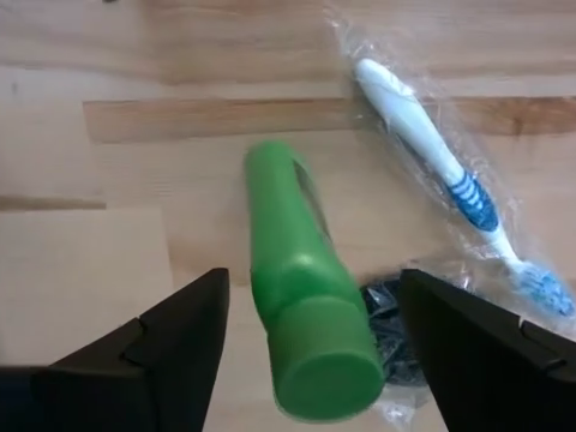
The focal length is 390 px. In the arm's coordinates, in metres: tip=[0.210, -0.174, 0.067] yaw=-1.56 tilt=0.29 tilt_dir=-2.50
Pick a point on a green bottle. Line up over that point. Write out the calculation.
Green bottle: at (311, 307)
Spot straight below the gripper: (313, 286)
Offset right in the picture: about -0.008 m
Offset up in the picture: about 0.020 m, after correcting for the viewing angle (in raw pixels, the point is below the landing spot)
Picture right, in the arm's axes = (cos(yaw), sin(yaw)) = (cos(-1.56), sin(-1.56)) = (0.011, -1.000)
Picture up, in the arm's axes = (-sin(yaw), cos(yaw)) = (1.000, 0.011)
Move = offset right * picture right + offset up * picture up = -0.008 * (0.011, -1.000) + 0.020 * (1.000, 0.011) = (0.020, 0.008) m
Target = tip + move = (0.210, -0.174) + (0.020, 0.008) = (0.230, -0.166) m
Distance to move = sqrt(0.020^2 + 0.008^2) = 0.022 m
Lined up already (within 0.02 m)? 0.022 >= 0.02, so no
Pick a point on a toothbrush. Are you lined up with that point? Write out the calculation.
Toothbrush: at (537, 282)
Spot straight below the gripper: (313, 286)
Offset right in the picture: about 0.117 m
Offset up in the picture: about -0.045 m
Picture right, in the arm's axes = (cos(yaw), sin(yaw)) = (cos(-1.56), sin(-1.56)) = (0.011, -1.000)
Picture up, in the arm's axes = (-sin(yaw), cos(yaw)) = (1.000, 0.011)
Move = offset right * picture right + offset up * picture up = 0.117 * (0.011, -1.000) + (-0.045) * (1.000, 0.011) = (-0.044, -0.117) m
Target = tip + move = (0.210, -0.174) + (-0.044, -0.117) = (0.166, -0.291) m
Distance to move = sqrt((-0.044)^2 + (-0.117)^2) = 0.125 m
Lined up (within 0.02 m)? 0.125 >= 0.02, so no
